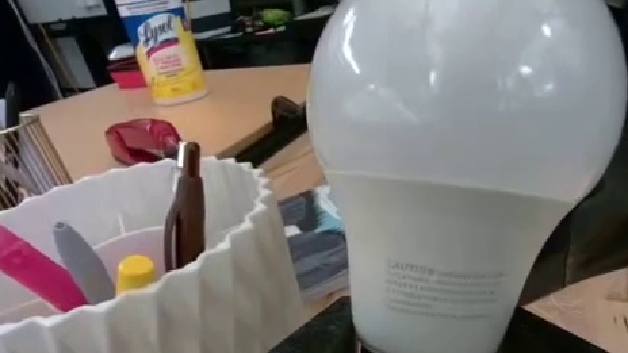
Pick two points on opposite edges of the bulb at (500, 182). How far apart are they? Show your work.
Real size ≈ 4.5 cm
Edges: (329, 182), (594, 182)
Size in pixels = 594 − 329 = 265 px
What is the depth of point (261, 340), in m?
0.15
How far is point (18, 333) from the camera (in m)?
0.11
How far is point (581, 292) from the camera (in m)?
0.27
